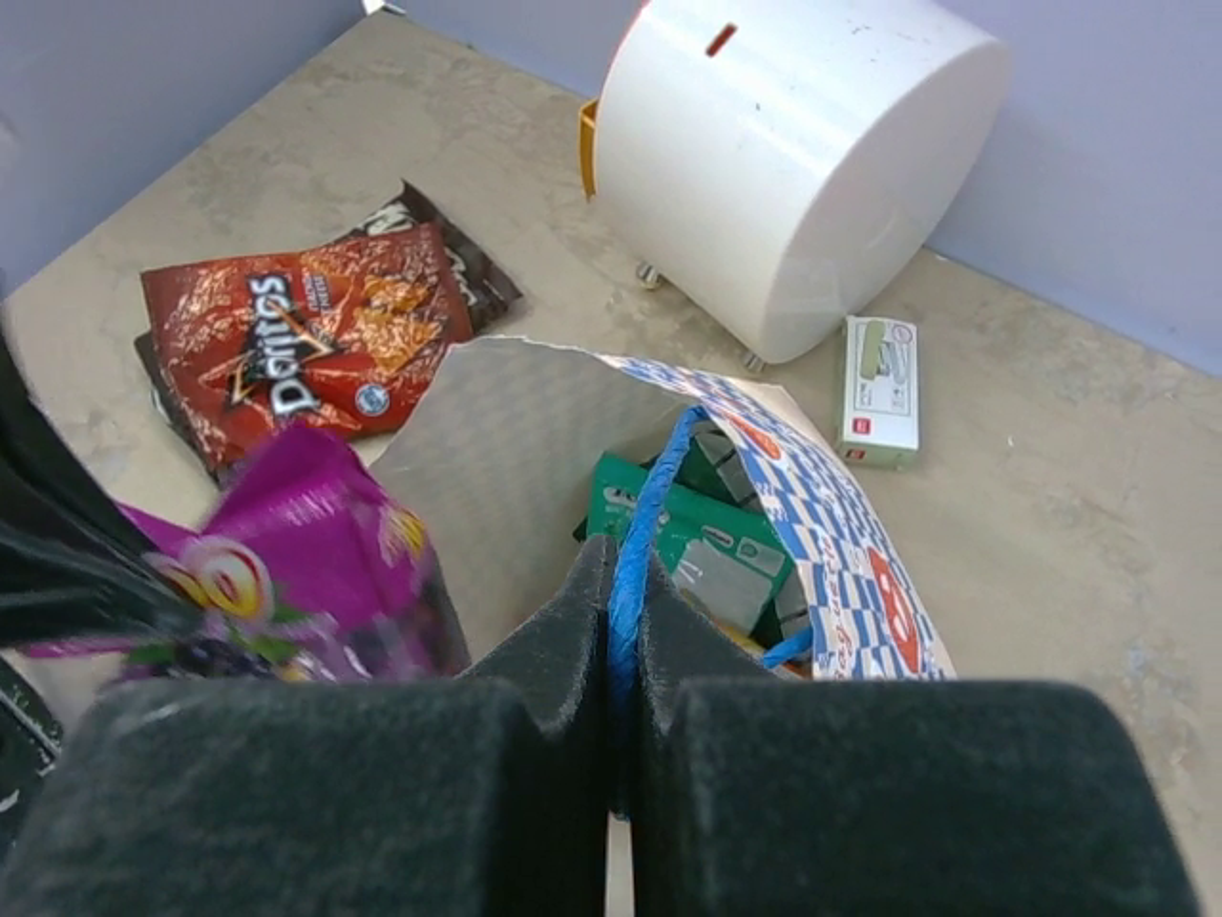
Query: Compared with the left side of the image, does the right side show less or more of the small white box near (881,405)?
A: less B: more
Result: B
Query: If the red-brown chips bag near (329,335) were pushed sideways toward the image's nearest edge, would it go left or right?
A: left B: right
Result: A
